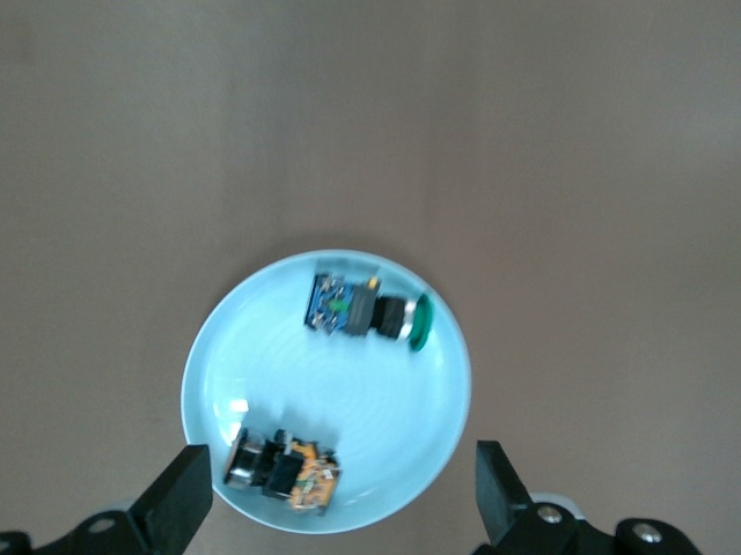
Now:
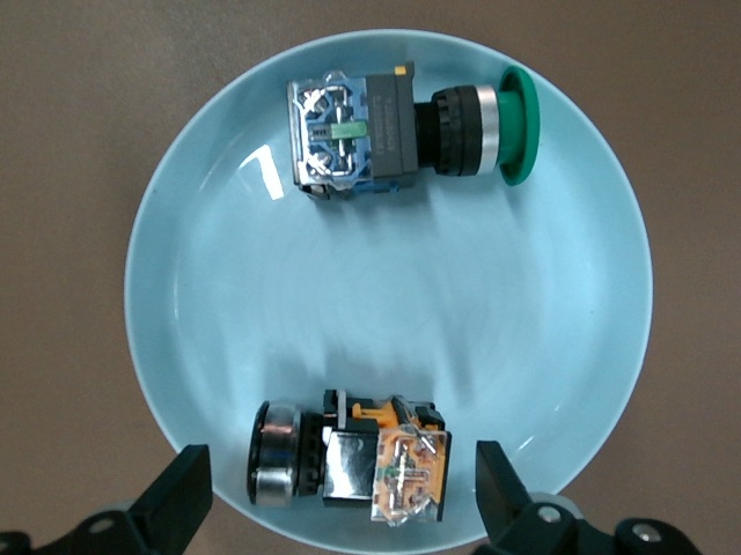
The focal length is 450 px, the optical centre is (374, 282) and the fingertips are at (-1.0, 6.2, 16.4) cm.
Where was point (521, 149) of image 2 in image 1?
[420, 335]
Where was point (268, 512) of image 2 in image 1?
[230, 491]
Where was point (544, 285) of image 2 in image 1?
[413, 402]
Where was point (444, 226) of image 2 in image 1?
[371, 358]
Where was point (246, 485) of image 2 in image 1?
[224, 473]
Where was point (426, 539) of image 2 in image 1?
[310, 525]
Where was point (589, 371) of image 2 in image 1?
[422, 454]
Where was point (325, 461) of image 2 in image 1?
[271, 470]
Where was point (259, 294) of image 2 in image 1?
[259, 366]
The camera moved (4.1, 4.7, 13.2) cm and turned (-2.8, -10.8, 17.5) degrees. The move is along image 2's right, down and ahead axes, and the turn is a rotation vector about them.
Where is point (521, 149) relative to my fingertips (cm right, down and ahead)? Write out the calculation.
In image 1: (420, 335)
Lens distortion: small
Corrected for the turn = (420, 335) rotated by (2.8, 10.8, -17.5) degrees = (518, 285)
Parallax in y = 285 - 149 = 136 px
Pixels from centre = 285 - 282 = 3 px
Depth = (focal length · move down - pixels from centre · move ahead) / parallax = (450 · 4.7 - 3 · 13.2) / 136 = (2115 - 39.6) / 136 = 2075.4 / 136 = 15.3 cm
Right of the camera = (x - centre x) · depth / focal length = (521 - 374) · 15.3 / 450 = 5.0 cm
Down from the camera = (y - centre y) · depth / focal length = (149 - 282) · 15.3 / 450 = -4.5 cm
From the fingertips = (right, down, depth) - fingertips = (5.0, -4.5, 15.3) - (-1.0, 6.2, 16.4) = (6.0, -10.7, -1.1) cm
If I closed now, would that point be between the fingertips? no
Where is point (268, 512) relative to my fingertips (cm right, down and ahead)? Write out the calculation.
In image 1: (230, 491)
Lens distortion: small
Corrected for the turn = (230, 491) rotated by (2.8, 10.8, -17.5) degrees = (382, 479)
Parallax in x = 382 - 268 = 114 px
Pixels from centre = 382 - 374 = 8 px
Depth = (focal length · move right - pixels from centre · move ahead) / parallax = (450 · 4.1 - 8 · 13.2) / 114 = (1845 - 105.6) / 114 = 1739.4 / 114 = 15.3 cm
Right of the camera = (x - centre x) · depth / focal length = (268 - 374) · 15.3 / 450 = -3.6 cm
Down from the camera = (y - centre y) · depth / focal length = (512 - 282) · 15.3 / 450 = 7.8 cm
From the fingertips = (right, down, depth) - fingertips = (-3.6, 7.8, 15.3) - (-1.0, 6.2, 16.4) = (-2.6, 1.6, -1.1) cm
If I closed now, would that point be between the fingertips? maybe
